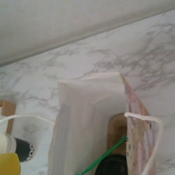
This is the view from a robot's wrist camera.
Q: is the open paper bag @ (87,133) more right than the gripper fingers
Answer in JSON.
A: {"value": false}
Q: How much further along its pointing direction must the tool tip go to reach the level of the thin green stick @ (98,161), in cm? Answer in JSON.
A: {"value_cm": 19}
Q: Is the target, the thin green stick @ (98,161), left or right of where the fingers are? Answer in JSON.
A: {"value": "left"}
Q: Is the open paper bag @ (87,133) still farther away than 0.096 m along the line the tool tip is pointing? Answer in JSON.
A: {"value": true}
